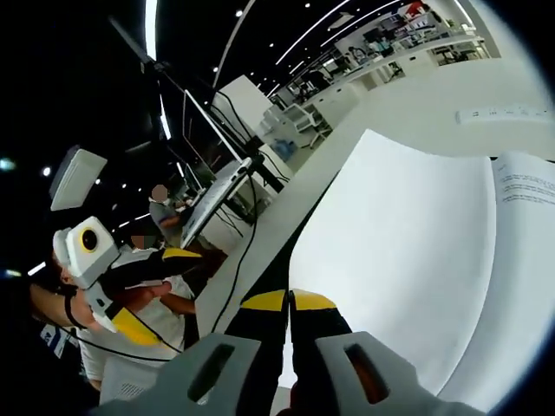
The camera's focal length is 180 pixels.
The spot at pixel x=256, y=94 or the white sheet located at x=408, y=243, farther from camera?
The spot at pixel x=256, y=94 sits farther back.

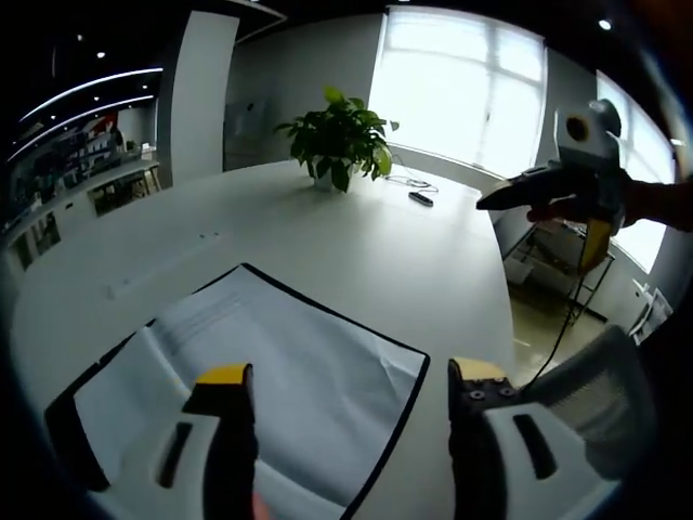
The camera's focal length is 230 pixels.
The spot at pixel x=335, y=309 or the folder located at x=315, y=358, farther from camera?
The spot at pixel x=335, y=309 sits farther back.

